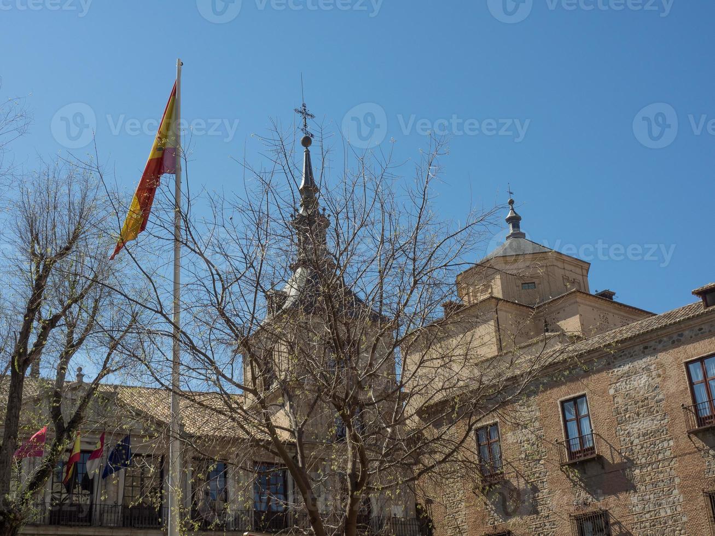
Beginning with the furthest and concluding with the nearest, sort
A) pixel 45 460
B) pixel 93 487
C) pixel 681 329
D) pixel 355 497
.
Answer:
pixel 93 487, pixel 681 329, pixel 45 460, pixel 355 497

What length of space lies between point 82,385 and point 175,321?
11498 millimetres

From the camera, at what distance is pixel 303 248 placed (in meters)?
11.9

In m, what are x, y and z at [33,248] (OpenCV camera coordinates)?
(-6.58, -0.39, 16.19)

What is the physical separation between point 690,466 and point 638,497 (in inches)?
63.4

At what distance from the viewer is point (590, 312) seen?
3425 cm

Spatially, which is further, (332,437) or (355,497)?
(332,437)

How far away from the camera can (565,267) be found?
121 ft

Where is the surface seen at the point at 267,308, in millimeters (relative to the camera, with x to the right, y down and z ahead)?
(-1371, 619, 12094)

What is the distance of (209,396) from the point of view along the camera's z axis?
1491 cm

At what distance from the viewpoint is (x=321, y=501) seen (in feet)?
70.9

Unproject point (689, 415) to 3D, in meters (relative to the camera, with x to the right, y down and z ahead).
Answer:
(8.01, 3.56, 19.23)

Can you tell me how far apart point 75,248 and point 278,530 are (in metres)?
13.3

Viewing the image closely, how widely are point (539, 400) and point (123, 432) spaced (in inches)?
460

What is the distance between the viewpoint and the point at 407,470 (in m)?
14.9

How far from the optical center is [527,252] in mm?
37406

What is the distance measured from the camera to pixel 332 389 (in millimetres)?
11008

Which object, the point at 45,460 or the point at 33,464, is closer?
the point at 45,460

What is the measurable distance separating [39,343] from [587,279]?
91.5ft

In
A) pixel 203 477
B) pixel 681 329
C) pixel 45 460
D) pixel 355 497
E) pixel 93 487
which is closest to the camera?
pixel 355 497

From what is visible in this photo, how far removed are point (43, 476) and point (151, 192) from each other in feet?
19.5

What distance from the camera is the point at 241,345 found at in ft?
37.7

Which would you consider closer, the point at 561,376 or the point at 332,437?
the point at 332,437
